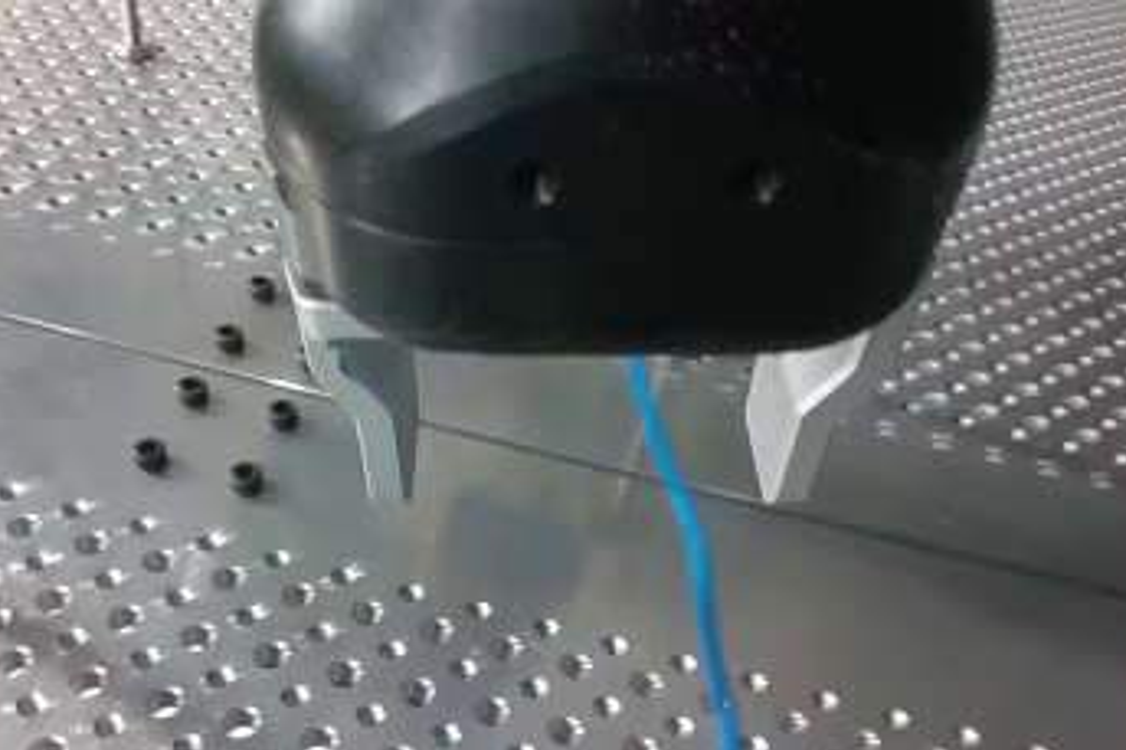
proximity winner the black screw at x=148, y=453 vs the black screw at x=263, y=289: black screw at x=148, y=453
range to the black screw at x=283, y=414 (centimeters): 33
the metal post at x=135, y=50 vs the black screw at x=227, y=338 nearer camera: black screw
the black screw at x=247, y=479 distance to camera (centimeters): 31
